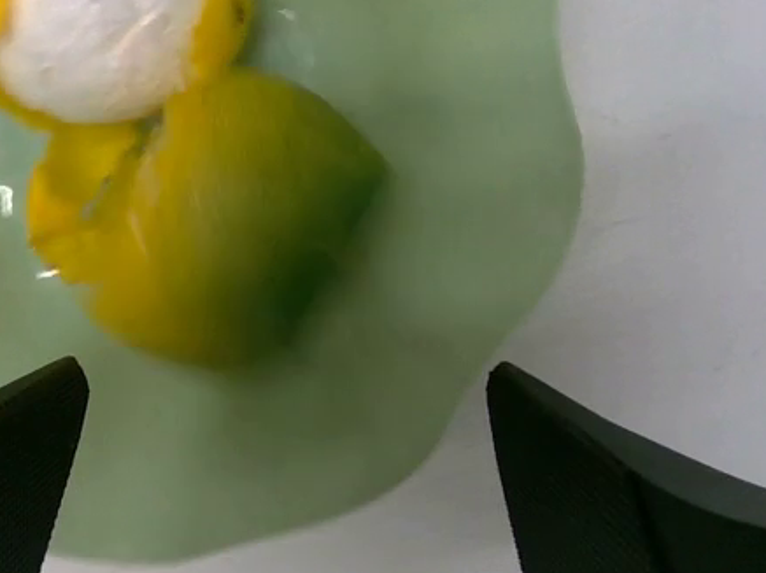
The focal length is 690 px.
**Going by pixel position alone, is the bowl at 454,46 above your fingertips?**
yes

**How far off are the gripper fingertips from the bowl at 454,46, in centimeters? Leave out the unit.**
8.3

